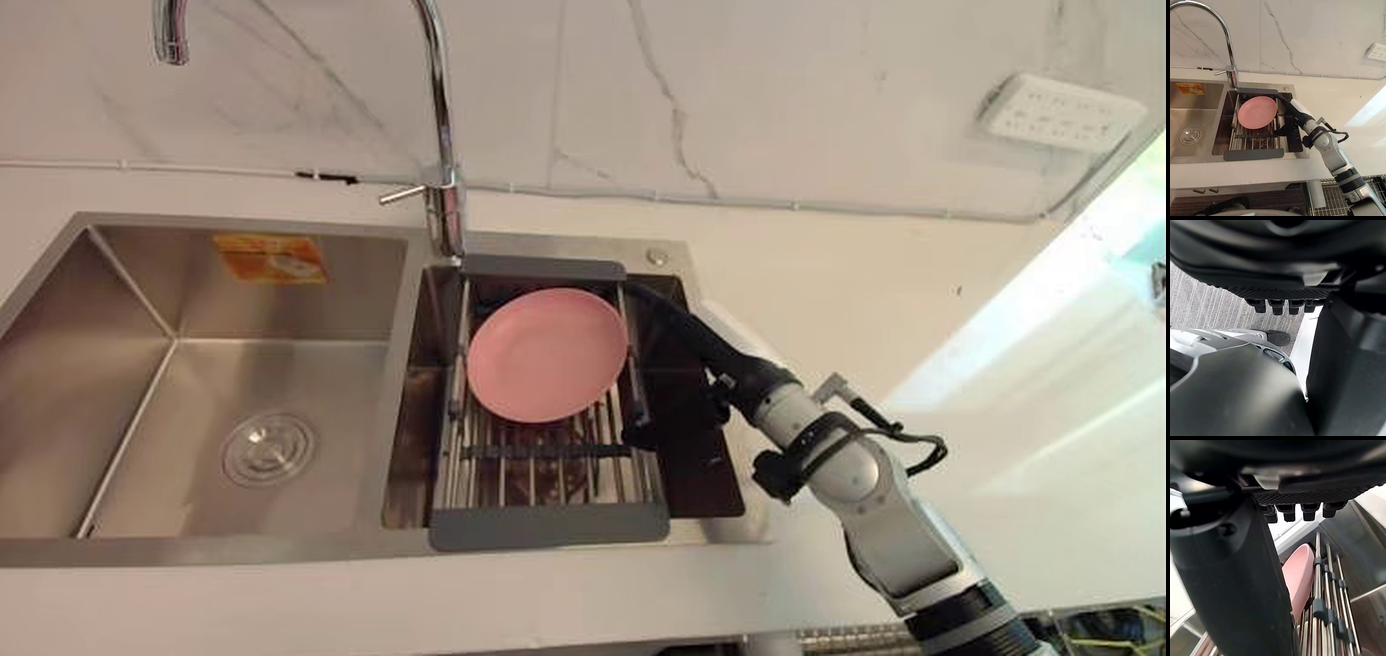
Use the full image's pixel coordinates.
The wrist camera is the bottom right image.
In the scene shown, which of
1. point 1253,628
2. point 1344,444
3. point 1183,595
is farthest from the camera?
point 1183,595

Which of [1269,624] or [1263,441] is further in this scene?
[1269,624]

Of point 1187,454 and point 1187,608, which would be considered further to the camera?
point 1187,608

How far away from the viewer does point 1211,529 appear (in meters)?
0.047

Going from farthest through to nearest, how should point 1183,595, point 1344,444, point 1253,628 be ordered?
point 1183,595
point 1253,628
point 1344,444

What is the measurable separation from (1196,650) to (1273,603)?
305 mm

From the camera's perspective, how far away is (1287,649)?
0.237 ft

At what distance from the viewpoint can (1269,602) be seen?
6.2cm

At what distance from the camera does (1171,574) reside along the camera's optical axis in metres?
0.662

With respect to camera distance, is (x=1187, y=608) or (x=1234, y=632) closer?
(x=1234, y=632)

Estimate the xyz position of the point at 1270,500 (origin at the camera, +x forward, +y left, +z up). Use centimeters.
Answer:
(8.2, 0.4, 2.4)

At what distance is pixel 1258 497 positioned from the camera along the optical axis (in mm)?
75

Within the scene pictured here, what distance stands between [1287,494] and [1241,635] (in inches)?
2.44

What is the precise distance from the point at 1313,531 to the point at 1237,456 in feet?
0.958

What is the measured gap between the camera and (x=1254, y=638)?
0.207 feet

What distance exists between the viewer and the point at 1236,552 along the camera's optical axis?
0.051 m

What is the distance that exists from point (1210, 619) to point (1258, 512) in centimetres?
4.2

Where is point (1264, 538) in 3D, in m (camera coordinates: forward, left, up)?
(0.063, 0.005, 0.004)

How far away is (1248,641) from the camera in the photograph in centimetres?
6.3

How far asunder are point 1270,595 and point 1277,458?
0.046 meters

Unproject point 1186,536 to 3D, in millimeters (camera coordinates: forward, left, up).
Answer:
(46, 25, 3)

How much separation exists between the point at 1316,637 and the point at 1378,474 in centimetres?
13.5

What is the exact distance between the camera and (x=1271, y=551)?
0.219 feet
